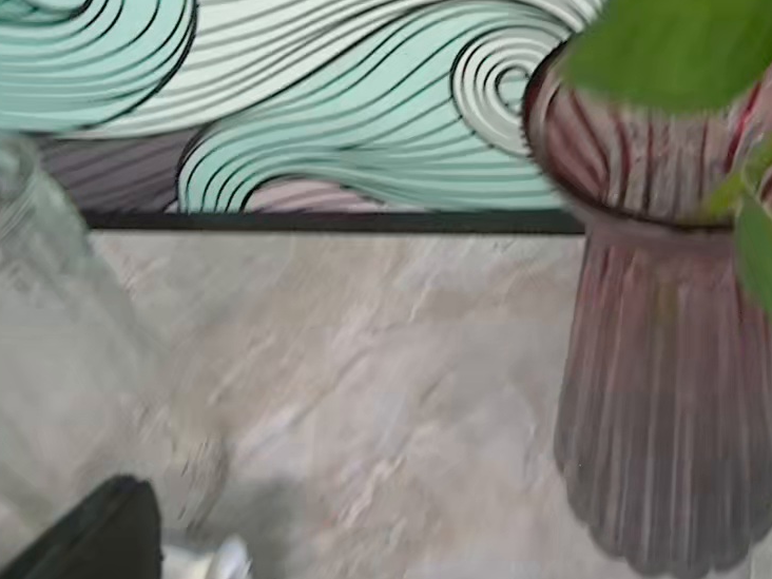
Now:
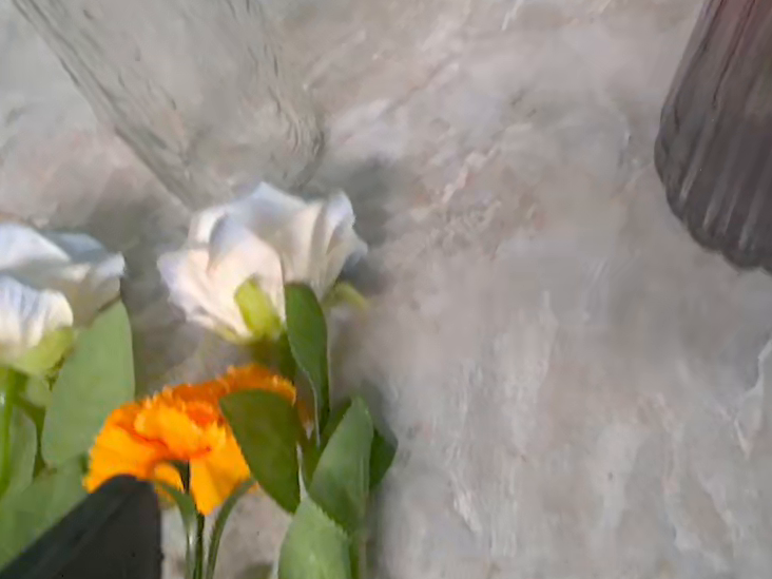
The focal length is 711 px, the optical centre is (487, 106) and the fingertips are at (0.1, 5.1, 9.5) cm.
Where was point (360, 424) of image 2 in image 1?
out of view
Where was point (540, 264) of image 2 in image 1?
out of view
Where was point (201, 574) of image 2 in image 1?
out of view
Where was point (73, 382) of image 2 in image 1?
out of view
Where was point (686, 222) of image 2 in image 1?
[589, 528]
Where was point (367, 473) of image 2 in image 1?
out of view
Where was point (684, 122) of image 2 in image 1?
[570, 437]
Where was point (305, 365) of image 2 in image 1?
out of view
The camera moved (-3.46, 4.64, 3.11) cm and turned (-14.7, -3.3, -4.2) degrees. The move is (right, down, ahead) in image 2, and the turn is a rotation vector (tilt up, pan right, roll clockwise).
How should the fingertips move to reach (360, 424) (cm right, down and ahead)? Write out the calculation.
Match in image 1: out of view, so can't triangulate
Depth by eye ≈ 27.2 cm
Right of the camera ≈ -4.9 cm
Down from the camera ≈ 11.4 cm
Offset = (right, down, depth) − fingertips = (-4.9, 11.4, 27.2) − (0.1, 5.1, 9.5) = (-5.0, 6.3, 17.7) cm
Is that point where the fingertips would close? no
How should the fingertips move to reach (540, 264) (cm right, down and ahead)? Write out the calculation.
Match in image 1: out of view, so can't triangulate
Depth by eye ≈ 33.4 cm
Right of the camera ≈ 2.5 cm
Down from the camera ≈ 6.9 cm
Offset = (right, down, depth) − fingertips = (2.5, 6.9, 33.4) − (0.1, 5.1, 9.5) = (2.4, 1.8, 23.9) cm
Is that point where the fingertips would close? no
